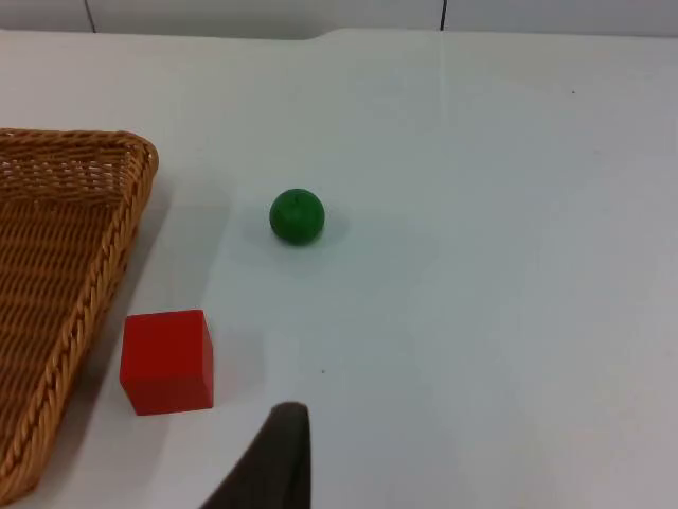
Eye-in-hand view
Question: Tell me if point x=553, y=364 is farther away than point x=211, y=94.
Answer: no

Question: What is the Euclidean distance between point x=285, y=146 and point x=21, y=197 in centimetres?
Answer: 22.8

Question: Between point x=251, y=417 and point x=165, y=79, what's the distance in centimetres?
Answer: 40.1

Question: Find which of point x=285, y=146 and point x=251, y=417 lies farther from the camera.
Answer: point x=285, y=146

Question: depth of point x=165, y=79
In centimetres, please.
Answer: 67.0

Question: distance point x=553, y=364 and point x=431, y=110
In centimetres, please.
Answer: 29.7

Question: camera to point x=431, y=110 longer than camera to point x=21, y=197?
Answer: yes

